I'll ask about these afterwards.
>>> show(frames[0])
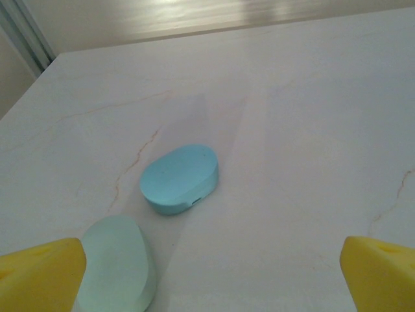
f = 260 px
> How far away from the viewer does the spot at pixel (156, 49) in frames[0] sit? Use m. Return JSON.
{"answer_m": 0.385}
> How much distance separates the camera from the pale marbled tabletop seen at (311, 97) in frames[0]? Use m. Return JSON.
{"answer_m": 0.256}
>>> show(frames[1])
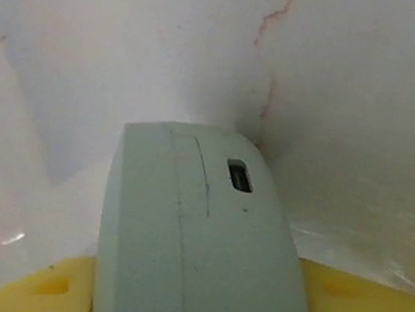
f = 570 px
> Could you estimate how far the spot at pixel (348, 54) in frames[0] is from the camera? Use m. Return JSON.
{"answer_m": 0.302}
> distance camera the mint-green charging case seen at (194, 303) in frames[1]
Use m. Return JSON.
{"answer_m": 0.070}
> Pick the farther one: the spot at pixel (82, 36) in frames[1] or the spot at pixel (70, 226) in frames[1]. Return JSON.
{"answer": "spot at pixel (70, 226) in frames[1]"}
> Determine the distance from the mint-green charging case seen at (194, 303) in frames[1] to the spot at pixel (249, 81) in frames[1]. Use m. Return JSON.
{"answer_m": 0.041}
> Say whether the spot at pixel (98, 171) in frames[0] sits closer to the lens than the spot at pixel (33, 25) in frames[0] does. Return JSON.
{"answer": true}
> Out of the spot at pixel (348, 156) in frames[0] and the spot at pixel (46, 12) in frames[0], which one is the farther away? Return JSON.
{"answer": "spot at pixel (46, 12) in frames[0]"}
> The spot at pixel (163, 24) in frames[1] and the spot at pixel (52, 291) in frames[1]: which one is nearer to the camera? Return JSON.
{"answer": "spot at pixel (52, 291) in frames[1]"}
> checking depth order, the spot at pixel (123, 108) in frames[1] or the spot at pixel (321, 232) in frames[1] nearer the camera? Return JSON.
{"answer": "spot at pixel (321, 232) in frames[1]"}
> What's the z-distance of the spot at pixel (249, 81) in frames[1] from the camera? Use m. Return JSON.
{"answer_m": 0.097}
